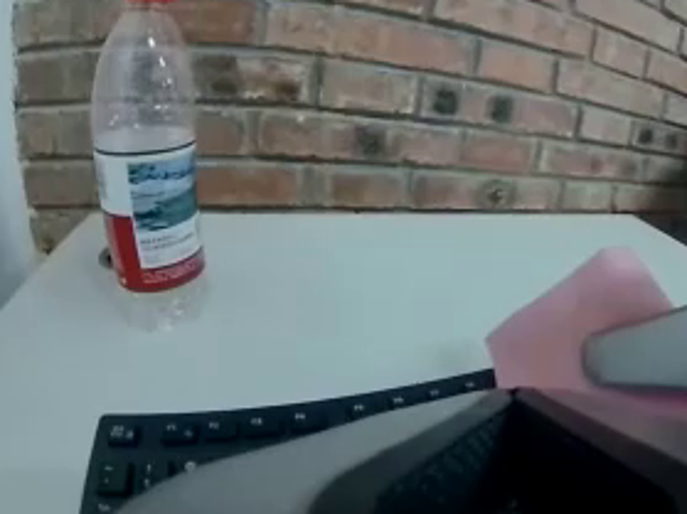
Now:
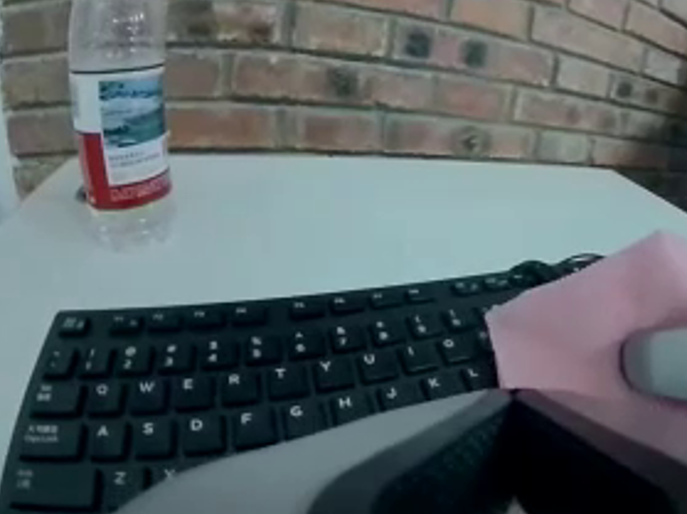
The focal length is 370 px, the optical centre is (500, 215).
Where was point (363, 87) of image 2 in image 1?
[390, 144]
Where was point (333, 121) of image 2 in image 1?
[360, 179]
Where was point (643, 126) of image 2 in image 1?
[664, 171]
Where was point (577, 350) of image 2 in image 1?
hidden
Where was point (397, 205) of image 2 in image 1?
[431, 270]
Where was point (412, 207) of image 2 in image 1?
[446, 273]
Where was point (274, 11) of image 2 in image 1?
[301, 69]
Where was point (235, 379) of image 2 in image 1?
hidden
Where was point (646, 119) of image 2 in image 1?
[666, 163]
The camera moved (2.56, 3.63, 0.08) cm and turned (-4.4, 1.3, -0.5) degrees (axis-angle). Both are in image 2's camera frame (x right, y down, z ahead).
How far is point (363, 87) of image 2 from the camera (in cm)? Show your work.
Same point in image 1: (390, 144)
Lens distortion: too large to triangulate
Depth by eye ≈ 42.7 cm
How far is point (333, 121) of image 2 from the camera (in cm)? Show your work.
Same point in image 1: (360, 179)
Lens distortion: too large to triangulate
Depth by eye ≈ 42.9 cm
